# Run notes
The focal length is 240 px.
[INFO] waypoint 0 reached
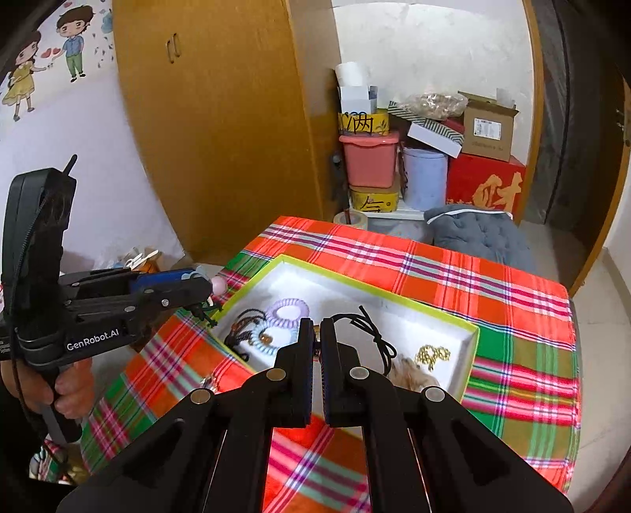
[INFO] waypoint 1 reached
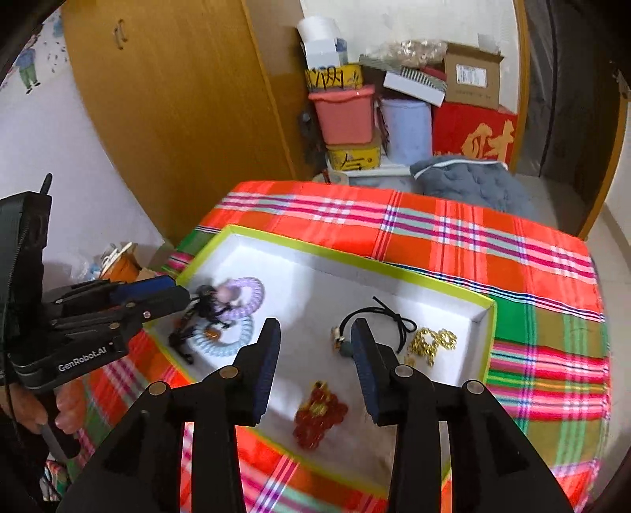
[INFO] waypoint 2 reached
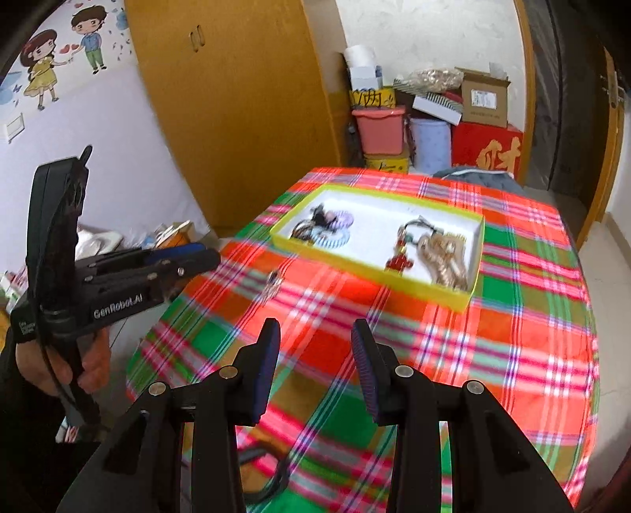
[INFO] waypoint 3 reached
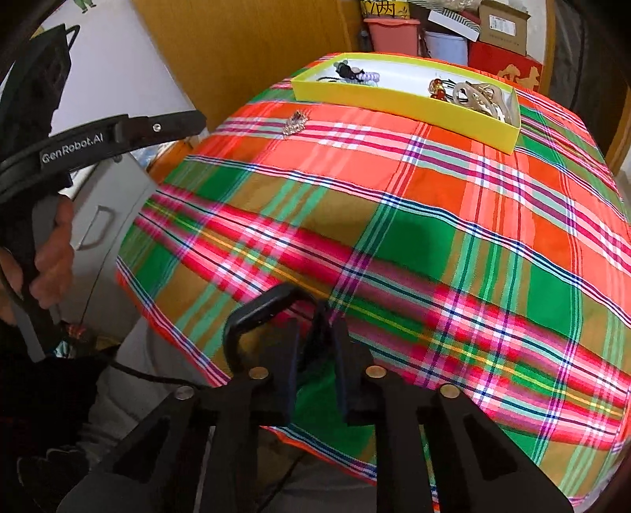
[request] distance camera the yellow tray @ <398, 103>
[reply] 20.2 centimeters from the camera.
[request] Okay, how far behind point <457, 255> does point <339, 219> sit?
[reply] Point <339, 219> sits 3.3 centimeters further back.
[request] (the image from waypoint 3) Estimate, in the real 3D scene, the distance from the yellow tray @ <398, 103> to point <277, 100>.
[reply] Best guess: 18.3 centimeters.
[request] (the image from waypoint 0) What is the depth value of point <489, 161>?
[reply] Approximately 75.2 centimeters.
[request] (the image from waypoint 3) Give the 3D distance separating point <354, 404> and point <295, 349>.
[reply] The distance is about 3.5 centimeters.
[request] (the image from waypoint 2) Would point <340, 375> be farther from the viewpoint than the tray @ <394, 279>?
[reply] no
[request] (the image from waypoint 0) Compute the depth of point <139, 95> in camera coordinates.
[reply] 58.5 centimeters, roughly.
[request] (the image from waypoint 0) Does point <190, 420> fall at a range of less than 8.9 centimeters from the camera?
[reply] yes
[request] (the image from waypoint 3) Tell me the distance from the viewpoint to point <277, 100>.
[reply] The depth is 29.2 centimeters.
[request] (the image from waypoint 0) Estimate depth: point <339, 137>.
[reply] Around 83.4 centimeters.
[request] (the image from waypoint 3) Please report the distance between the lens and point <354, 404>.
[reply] That's 6.6 centimeters.
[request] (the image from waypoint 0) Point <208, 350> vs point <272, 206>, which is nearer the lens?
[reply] Point <208, 350>, it seems.
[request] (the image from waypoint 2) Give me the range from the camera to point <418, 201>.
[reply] The depth is 33.4 centimeters.
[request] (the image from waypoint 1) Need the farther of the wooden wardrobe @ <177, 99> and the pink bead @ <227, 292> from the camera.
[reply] The wooden wardrobe is the more distant one.
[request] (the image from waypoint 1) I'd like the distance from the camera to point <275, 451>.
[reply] About 13.9 centimeters.
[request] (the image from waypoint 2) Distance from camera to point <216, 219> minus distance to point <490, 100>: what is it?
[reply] About 57.3 centimeters.
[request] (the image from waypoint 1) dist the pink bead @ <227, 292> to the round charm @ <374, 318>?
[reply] It comes to 13.5 centimeters.
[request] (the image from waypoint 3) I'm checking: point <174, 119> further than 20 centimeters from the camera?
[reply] no
